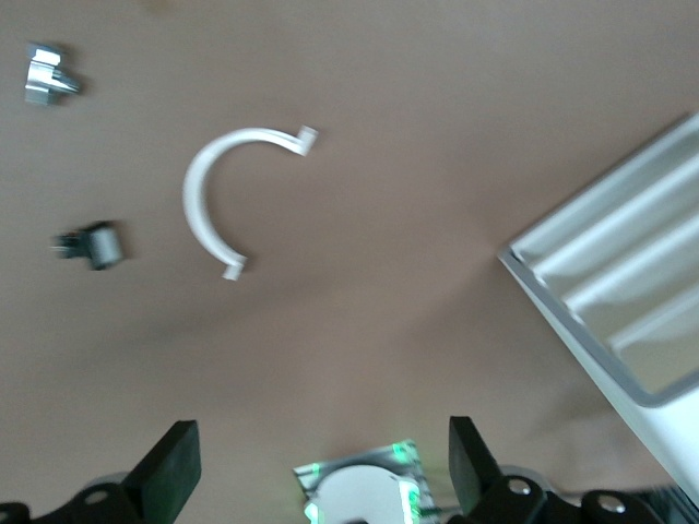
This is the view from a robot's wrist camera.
Distance between point (593,40) and point (180,104) please
Measure in cm.
43.9 cm
Distance between point (199,247) and point (546,36) please
Measure in cm.
44.9 cm
Distance between point (263,82) and point (376,141) please
Measure in cm.
13.4 cm
Which is the more distant of point (327,457) and point (263,82)?
point (327,457)
What's the distance to point (376,141) from the camera position in cm?
47.1 cm
what depth is point (593,40) at
Measure in cm.
43.9 cm
Tell me the distance from the viewpoint to point (546,36). Measure in cm.
43.5 cm
what depth is point (180,104) at
Measure in cm.
44.7 cm
